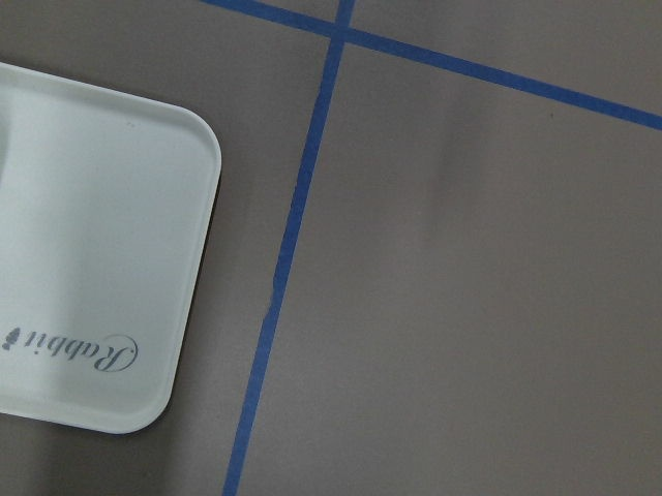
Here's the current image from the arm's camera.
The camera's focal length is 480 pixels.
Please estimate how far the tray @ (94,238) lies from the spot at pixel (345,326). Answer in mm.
My estimate is 184 millimeters.
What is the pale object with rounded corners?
It is a shallow white tray.
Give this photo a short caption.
Tray on a gray surface with blue lines
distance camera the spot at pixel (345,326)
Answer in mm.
346 millimeters.
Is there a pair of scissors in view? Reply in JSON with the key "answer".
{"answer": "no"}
